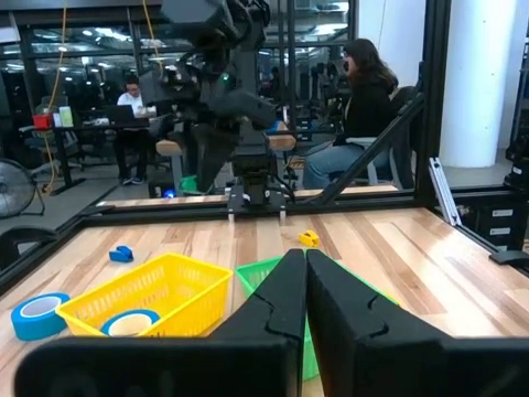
Input: Looking at the gripper, is the blue tape roll near x=36, y=323 off to its left or its right?
Output: left
Input: Tell me how much farther the gripper must advance to line up with the blue tape roll near x=36, y=323.
Output: around 22.5 cm
Input: I'm the arm. In my wrist camera, how far is the blue tape roll near x=36, y=323 above or below where I'm pointing?
Output: down by 20.5 cm
